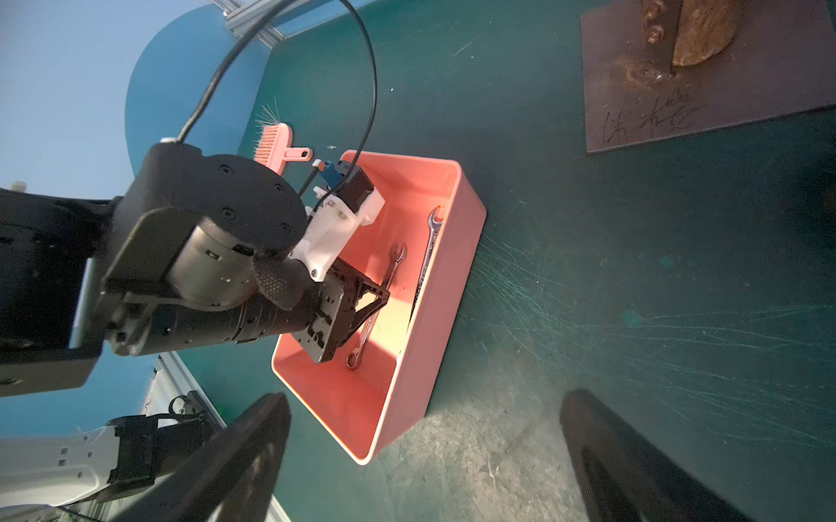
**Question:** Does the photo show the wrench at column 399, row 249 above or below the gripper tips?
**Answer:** above

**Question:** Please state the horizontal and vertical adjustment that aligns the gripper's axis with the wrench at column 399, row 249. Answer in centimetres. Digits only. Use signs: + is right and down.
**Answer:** -2.3, 6.7

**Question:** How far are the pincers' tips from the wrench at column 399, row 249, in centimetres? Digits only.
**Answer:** 26.7

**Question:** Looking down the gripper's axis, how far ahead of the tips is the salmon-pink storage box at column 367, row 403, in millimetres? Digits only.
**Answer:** 139

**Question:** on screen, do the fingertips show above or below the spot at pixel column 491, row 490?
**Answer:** above

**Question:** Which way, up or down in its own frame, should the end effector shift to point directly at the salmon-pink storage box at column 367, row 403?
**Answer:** down

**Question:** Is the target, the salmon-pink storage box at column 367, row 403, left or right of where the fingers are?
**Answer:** left

